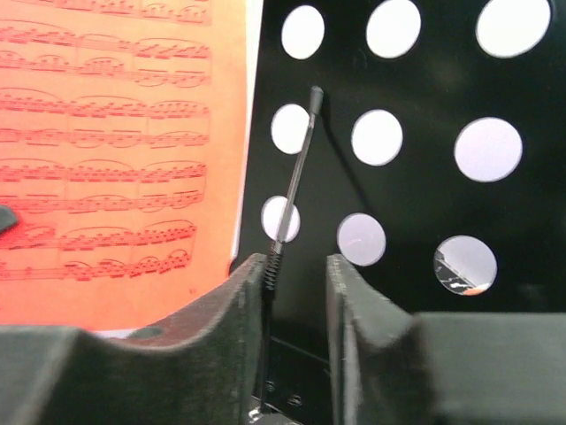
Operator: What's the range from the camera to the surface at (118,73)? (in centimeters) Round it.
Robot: 26
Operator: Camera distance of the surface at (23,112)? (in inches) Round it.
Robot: 10
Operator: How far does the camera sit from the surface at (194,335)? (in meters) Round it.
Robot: 0.07
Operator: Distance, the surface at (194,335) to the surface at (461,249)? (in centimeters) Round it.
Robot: 10
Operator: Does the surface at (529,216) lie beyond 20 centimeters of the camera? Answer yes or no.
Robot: No
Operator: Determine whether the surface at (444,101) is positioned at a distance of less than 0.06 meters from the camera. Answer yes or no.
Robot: No
